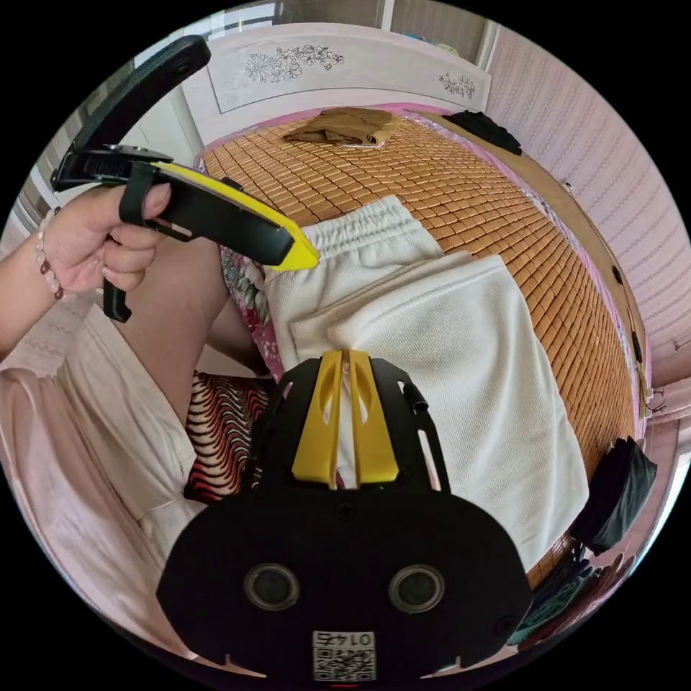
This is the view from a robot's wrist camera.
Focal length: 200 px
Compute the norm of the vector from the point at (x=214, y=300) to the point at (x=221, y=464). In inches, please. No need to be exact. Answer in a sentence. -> Measured in 3D, the distance from the point at (x=214, y=300) to the point at (x=221, y=464) is 10 in.
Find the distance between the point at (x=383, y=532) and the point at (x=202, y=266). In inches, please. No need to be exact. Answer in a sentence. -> The actual distance between the point at (x=383, y=532) and the point at (x=202, y=266) is close to 15 in.
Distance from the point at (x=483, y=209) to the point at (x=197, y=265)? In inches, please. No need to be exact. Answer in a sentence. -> The distance of the point at (x=197, y=265) from the point at (x=483, y=209) is about 23 in.
